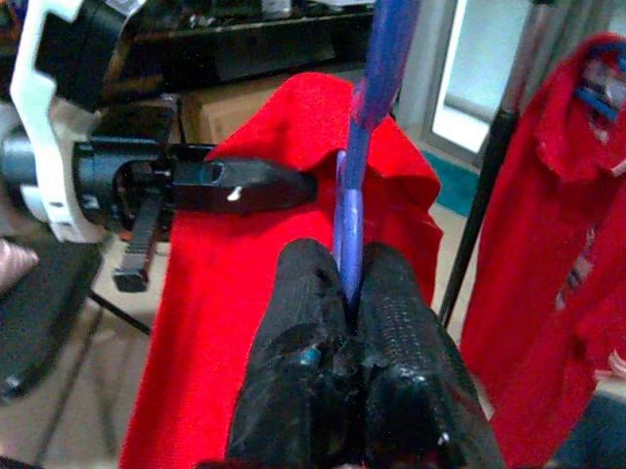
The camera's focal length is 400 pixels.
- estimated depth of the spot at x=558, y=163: 45 centimetres
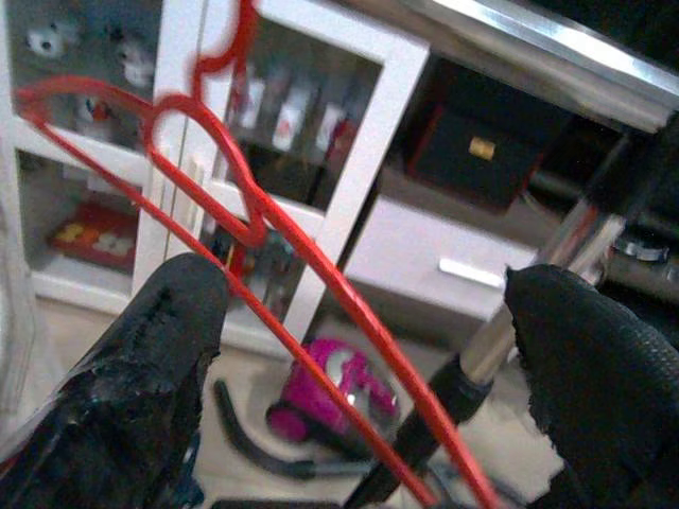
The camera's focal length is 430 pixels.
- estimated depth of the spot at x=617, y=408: 7 centimetres
